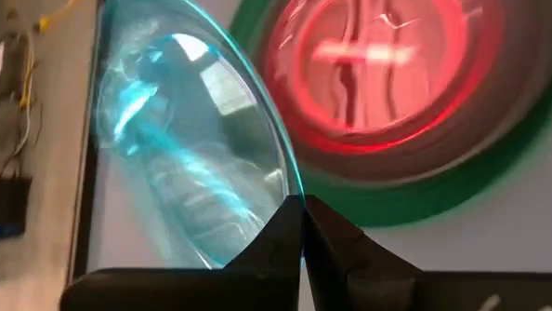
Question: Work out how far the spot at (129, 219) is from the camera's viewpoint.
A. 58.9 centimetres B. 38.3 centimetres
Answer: B

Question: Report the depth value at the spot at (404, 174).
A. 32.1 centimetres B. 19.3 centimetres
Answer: B

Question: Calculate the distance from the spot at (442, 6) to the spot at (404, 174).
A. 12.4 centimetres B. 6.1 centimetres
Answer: A

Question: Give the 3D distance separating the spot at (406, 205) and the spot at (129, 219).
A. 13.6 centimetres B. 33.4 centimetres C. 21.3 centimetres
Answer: B

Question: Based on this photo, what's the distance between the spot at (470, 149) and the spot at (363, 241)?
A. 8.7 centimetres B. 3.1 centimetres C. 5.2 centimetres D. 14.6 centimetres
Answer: D

